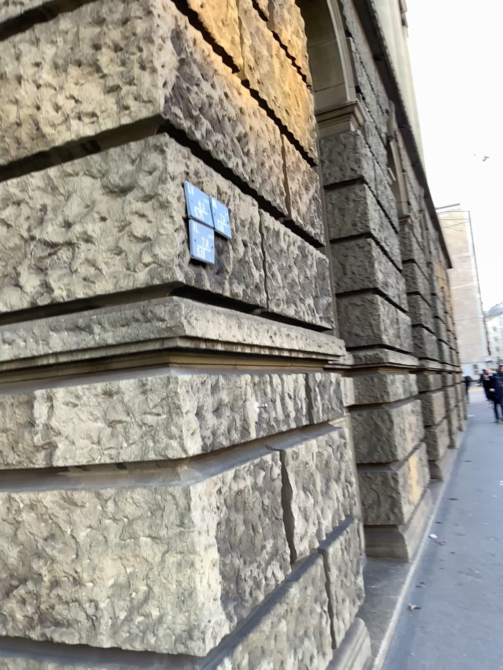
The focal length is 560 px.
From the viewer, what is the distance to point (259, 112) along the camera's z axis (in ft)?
8.48

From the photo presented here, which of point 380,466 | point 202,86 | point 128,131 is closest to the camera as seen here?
point 128,131

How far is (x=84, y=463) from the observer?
168cm

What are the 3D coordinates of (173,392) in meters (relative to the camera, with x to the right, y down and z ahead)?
(-0.22, 0.18, 1.59)

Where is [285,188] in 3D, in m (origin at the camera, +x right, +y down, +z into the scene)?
(0.18, -0.71, 2.83)

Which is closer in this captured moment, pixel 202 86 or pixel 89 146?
pixel 89 146

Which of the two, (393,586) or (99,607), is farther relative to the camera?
(393,586)

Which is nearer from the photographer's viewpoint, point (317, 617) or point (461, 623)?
point (317, 617)

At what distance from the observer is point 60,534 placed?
5.54 feet

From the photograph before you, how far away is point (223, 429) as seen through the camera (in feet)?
5.89

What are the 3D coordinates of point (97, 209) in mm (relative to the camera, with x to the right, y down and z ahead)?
(-477, -368, 1733)

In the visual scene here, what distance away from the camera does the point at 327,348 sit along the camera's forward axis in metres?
3.02

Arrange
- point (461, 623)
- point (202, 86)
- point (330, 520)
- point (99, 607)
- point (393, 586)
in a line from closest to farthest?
point (99, 607) → point (202, 86) → point (330, 520) → point (461, 623) → point (393, 586)

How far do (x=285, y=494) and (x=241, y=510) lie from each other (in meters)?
0.42

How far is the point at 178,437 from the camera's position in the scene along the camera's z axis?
1.57m

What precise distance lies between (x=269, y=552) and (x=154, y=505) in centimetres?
63

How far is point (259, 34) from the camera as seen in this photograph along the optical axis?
8.80 ft

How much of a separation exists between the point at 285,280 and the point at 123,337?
110 centimetres

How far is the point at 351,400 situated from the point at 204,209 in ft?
10.5

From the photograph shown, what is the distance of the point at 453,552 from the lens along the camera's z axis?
15.8 ft

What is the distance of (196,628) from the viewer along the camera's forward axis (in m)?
1.52

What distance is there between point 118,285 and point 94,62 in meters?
0.73

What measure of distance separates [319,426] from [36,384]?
150 cm
